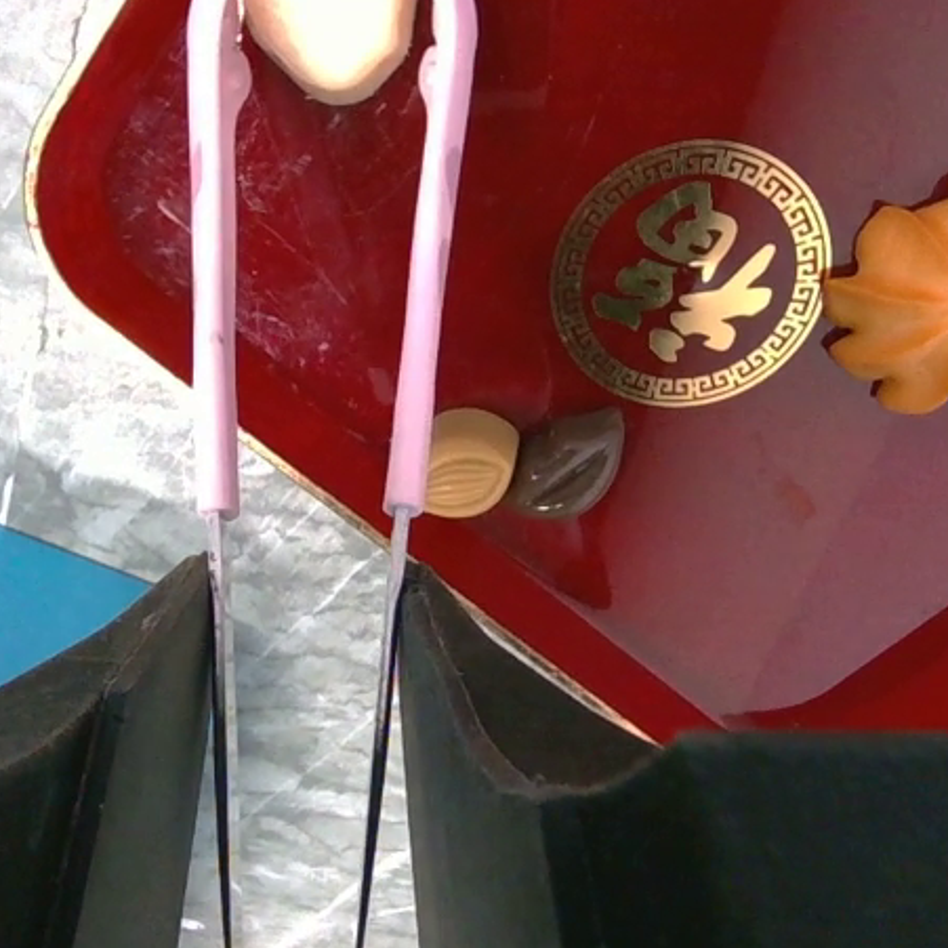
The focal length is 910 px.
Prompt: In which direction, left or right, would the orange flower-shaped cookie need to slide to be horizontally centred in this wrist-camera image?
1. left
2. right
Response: 1

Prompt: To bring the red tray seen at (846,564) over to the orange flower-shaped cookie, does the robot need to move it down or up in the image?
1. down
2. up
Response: 2

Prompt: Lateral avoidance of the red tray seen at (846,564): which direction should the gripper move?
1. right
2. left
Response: 2

